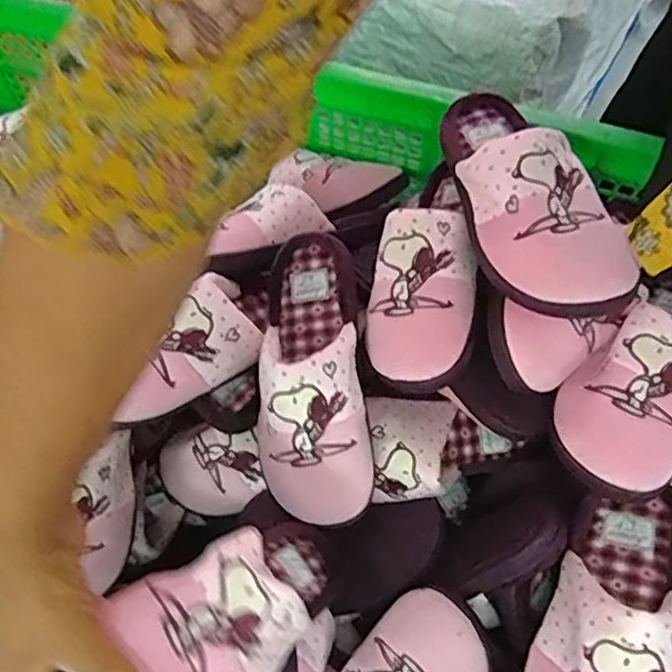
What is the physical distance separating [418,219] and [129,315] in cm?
28.1

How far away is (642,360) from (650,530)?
0.416ft

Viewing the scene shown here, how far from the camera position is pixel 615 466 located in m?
0.444

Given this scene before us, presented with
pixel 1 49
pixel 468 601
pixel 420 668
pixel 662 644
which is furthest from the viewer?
pixel 1 49

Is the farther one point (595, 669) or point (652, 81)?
point (652, 81)

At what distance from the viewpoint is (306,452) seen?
0.472 meters

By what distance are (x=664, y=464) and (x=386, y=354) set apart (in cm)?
21.8

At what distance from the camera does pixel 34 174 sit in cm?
24.3

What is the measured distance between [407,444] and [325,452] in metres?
0.083

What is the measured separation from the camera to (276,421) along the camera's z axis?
47.2 centimetres

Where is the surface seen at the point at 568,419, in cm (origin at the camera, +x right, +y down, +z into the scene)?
(17.8, 6.5, 46.8)

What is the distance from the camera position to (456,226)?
19.69 inches

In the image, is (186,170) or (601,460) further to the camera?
(601,460)

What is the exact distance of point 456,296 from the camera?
48.5 centimetres

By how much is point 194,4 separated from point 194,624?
30.6 cm

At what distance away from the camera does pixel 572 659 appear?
1.280 ft

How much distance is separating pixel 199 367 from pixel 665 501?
37.6cm

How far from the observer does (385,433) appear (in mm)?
522

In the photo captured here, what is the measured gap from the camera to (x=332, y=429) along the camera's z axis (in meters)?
0.471

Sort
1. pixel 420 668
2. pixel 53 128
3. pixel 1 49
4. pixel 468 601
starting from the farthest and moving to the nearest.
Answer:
pixel 1 49, pixel 468 601, pixel 420 668, pixel 53 128

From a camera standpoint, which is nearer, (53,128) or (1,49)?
(53,128)

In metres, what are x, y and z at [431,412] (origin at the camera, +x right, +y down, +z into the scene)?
(0.086, 0.070, 0.546)

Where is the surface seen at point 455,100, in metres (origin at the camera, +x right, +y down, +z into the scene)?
(0.110, -0.216, 0.583)
